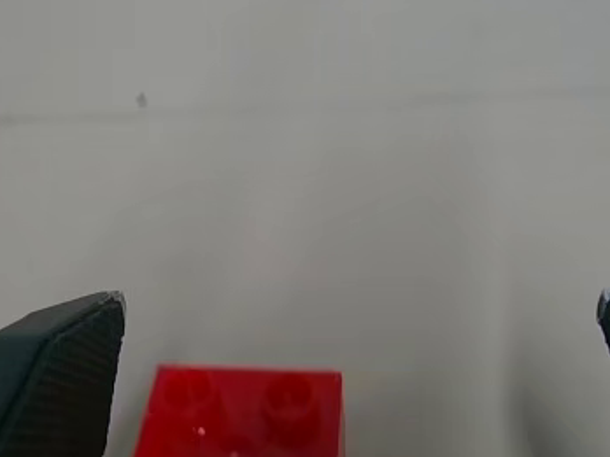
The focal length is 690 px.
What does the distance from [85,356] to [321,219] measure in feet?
0.332

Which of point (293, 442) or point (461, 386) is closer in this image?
point (293, 442)

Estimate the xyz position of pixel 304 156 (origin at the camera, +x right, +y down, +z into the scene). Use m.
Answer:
(0.000, -0.021, 0.199)

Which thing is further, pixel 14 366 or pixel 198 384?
pixel 198 384

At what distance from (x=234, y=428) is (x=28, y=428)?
4.0 centimetres

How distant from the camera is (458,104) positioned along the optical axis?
212mm

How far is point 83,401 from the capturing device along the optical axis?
0.082 m

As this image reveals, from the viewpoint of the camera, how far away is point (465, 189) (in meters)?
0.182

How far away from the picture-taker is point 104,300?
97mm

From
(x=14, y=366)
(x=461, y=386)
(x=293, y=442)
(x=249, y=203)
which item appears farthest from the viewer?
(x=249, y=203)

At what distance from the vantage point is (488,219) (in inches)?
6.81

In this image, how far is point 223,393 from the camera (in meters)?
0.106

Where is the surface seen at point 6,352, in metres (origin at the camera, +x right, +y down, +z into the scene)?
(-0.032, 0.013, 0.073)

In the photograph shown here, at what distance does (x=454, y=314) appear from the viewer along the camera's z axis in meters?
0.152

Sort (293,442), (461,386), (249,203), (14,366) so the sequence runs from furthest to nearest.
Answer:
(249,203)
(461,386)
(293,442)
(14,366)

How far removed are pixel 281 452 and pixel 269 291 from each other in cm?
6.6

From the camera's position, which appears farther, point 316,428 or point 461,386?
point 461,386

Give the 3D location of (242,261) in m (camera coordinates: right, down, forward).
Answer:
(-0.015, 0.008, 0.170)

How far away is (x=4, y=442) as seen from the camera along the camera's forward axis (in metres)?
0.062

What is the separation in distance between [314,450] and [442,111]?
0.136 metres

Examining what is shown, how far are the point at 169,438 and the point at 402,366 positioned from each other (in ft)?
0.190

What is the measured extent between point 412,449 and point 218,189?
9.3 cm

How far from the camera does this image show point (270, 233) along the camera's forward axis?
0.176m
